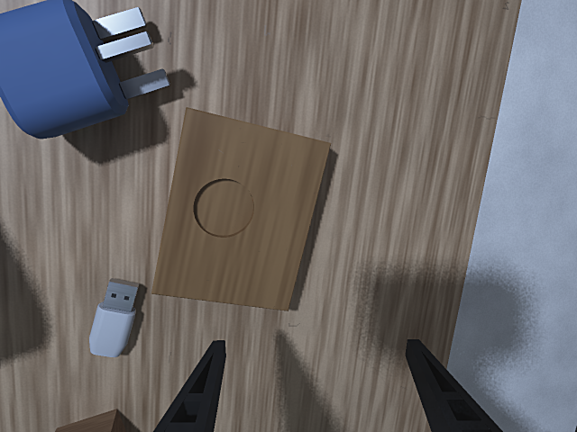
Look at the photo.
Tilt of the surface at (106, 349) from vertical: 81 degrees
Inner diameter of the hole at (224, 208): 1 inch
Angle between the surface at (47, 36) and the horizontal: 0 degrees
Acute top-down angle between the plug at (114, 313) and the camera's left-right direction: 71 degrees
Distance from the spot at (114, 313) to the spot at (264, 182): 3 inches
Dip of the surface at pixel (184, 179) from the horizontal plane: 0 degrees
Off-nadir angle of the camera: 19 degrees
